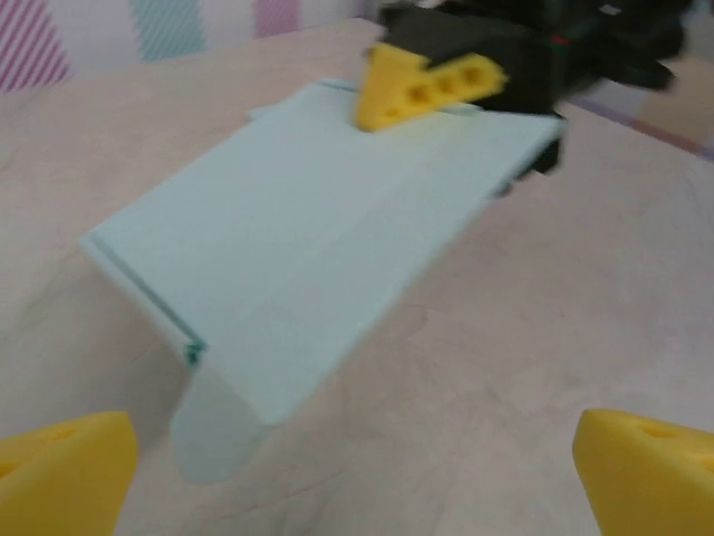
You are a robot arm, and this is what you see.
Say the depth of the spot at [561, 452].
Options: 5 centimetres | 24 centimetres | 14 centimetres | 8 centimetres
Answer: 24 centimetres
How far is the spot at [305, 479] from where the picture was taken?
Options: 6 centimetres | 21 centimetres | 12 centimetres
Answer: 21 centimetres
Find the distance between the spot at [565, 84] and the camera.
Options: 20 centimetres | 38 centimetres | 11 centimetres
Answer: 20 centimetres
